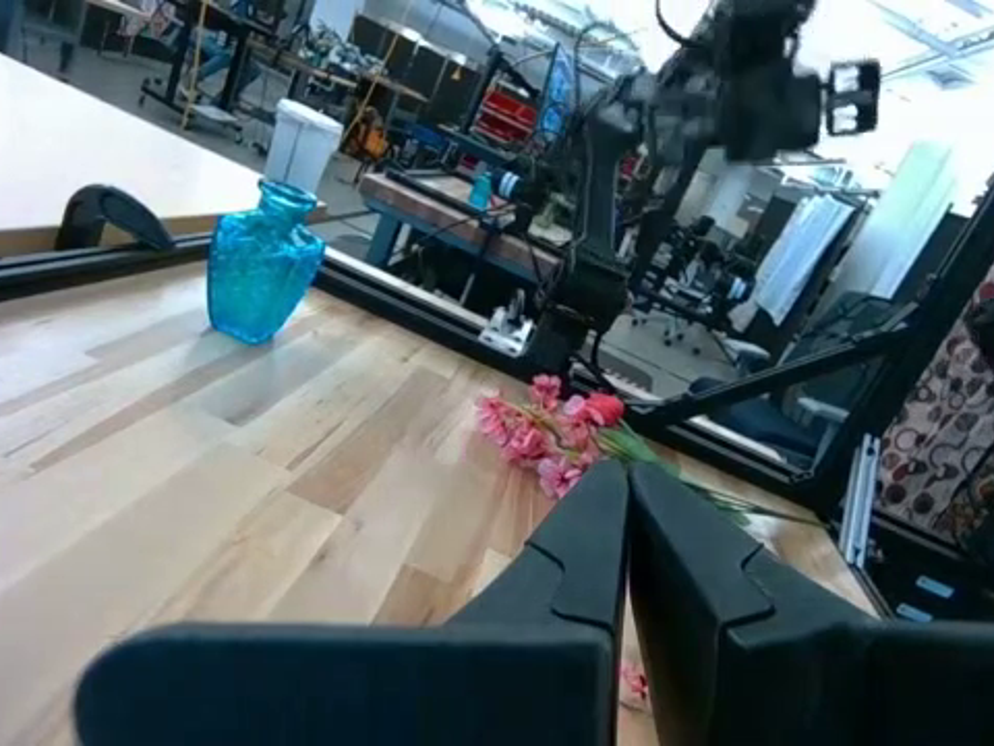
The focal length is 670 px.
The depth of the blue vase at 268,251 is 525mm.
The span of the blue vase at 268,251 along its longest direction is 131mm.
